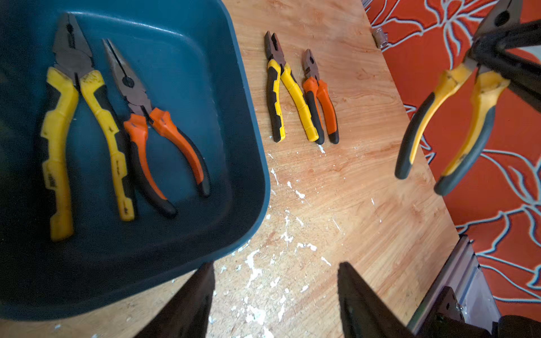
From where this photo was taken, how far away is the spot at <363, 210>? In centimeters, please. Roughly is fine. 32 centimeters
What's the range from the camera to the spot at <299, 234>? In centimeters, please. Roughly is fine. 24 centimeters
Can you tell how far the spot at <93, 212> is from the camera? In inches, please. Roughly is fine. 6 inches
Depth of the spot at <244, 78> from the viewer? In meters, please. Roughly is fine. 0.18 meters
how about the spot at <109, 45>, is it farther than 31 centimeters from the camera Nope
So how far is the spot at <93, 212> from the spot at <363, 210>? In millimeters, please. 347 millimeters
